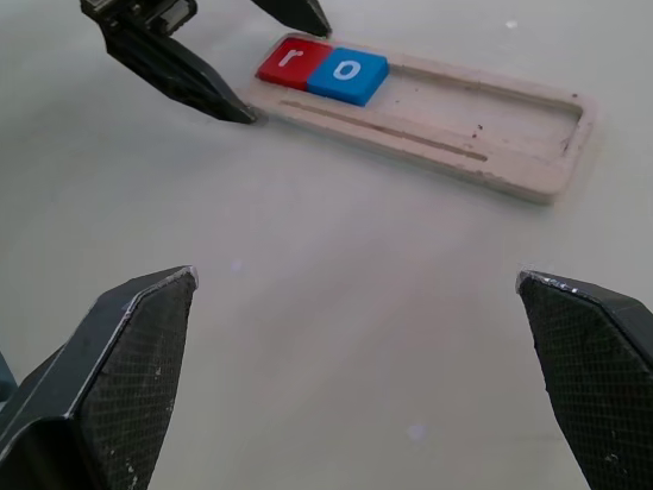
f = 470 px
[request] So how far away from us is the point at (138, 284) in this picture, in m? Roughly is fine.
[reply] 0.08 metres
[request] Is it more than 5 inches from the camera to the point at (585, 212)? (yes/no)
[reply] yes
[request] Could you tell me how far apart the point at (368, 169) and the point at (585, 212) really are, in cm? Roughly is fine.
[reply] 9 centimetres
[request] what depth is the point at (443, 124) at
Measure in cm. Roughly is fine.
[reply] 22 centimetres
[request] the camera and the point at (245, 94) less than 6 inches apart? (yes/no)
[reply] no
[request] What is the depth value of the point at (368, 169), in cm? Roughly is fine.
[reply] 21 centimetres
